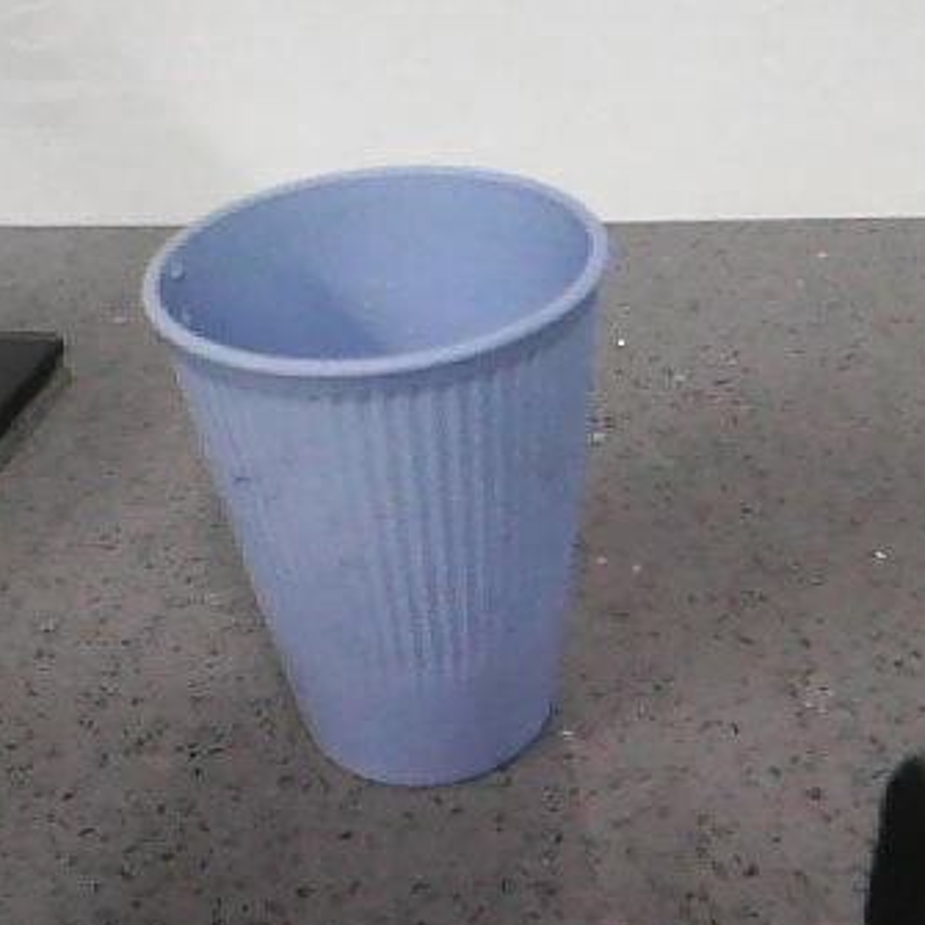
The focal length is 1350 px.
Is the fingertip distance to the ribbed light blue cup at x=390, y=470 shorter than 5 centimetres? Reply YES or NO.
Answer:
NO.
